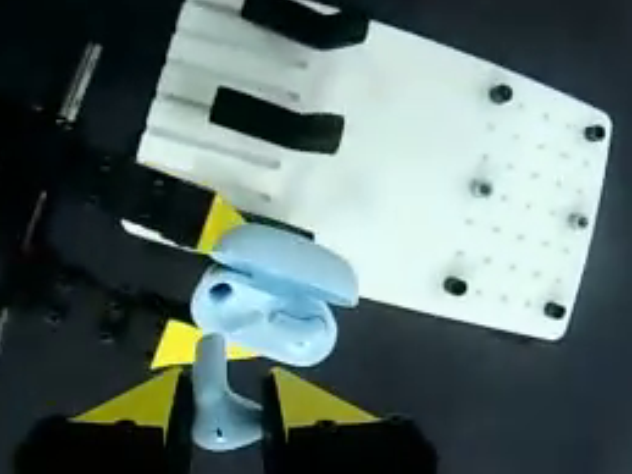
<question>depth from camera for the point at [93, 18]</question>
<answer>26.8 centimeters.</answer>
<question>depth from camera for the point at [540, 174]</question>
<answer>31.3 centimeters.</answer>
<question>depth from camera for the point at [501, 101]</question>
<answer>29.8 centimeters.</answer>
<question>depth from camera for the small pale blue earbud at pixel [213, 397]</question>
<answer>10.7 centimeters.</answer>
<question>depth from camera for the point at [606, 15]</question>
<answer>31.9 centimeters.</answer>
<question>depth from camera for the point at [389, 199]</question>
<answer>29.9 centimeters.</answer>
